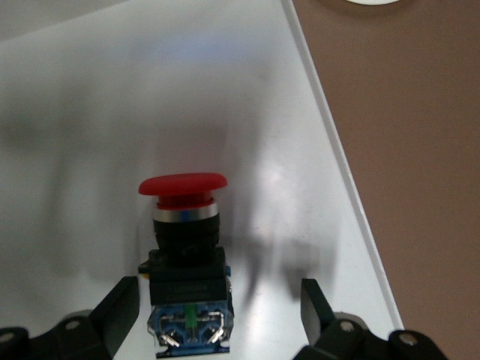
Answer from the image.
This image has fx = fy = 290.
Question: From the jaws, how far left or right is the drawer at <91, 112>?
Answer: left: 7.1 cm

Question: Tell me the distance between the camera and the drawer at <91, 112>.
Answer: 15.6 cm

